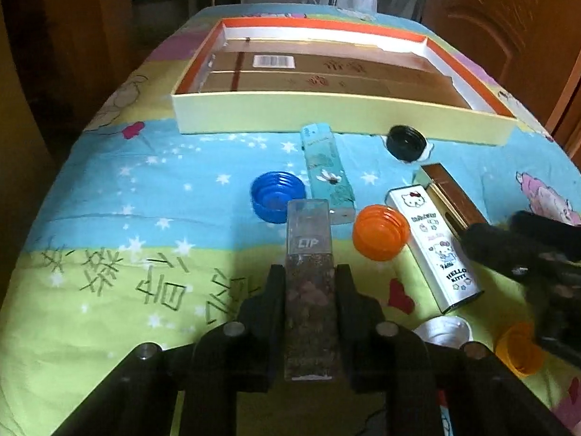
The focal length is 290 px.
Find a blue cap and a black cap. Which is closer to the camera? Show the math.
Blue cap: at (273, 188), depth ≈ 16.0 cm
Black cap: at (405, 143), depth ≈ 20.0 cm
Depths: 16.0 < 20.0
Closer: blue cap
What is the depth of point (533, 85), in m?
0.525
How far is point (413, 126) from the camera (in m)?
0.215
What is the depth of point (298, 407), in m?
0.094
